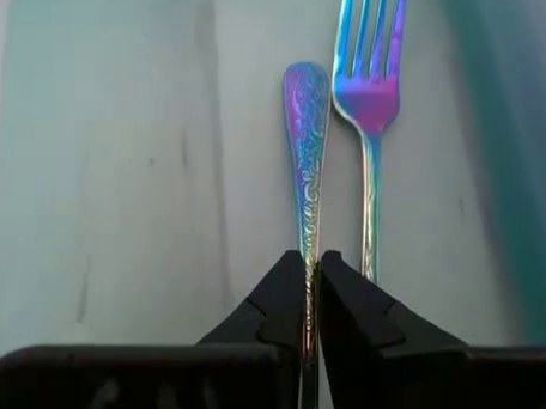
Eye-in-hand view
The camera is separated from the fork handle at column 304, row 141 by 12.6 centimetres.
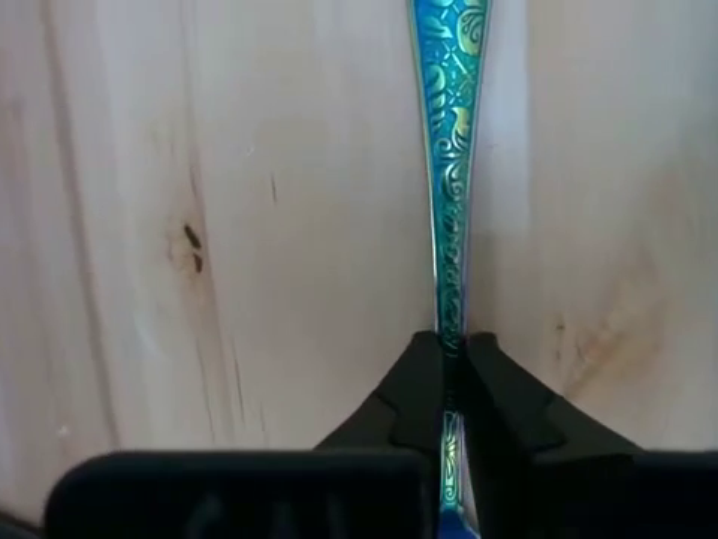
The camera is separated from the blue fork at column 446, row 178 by 9.5 centimetres.
